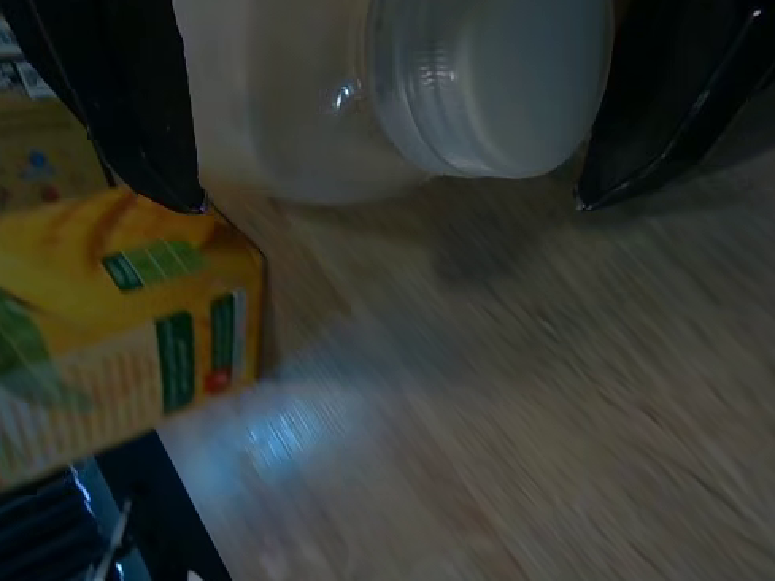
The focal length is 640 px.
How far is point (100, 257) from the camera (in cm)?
20.7
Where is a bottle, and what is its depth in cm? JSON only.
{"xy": [378, 48], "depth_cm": 8.6}
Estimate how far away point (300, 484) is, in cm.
26.0
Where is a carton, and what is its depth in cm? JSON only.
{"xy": [8, 346], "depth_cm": 18.0}
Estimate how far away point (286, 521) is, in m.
0.29
